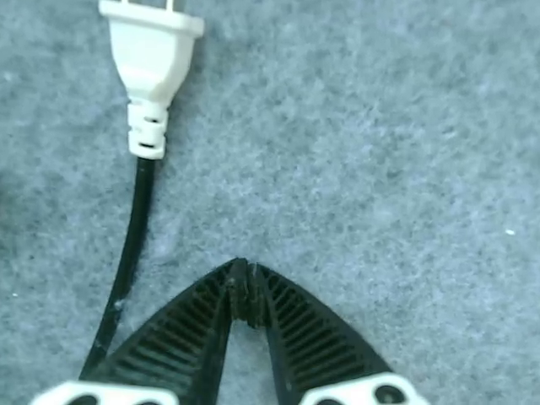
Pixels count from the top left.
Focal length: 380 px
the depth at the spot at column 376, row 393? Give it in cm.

Somewhere near 7.6 centimetres.

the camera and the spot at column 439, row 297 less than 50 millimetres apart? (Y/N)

N

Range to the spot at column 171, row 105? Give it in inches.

About 4.6 inches.

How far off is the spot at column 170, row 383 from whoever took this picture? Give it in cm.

Close to 8.0 centimetres.

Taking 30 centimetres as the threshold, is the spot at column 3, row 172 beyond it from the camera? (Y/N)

N

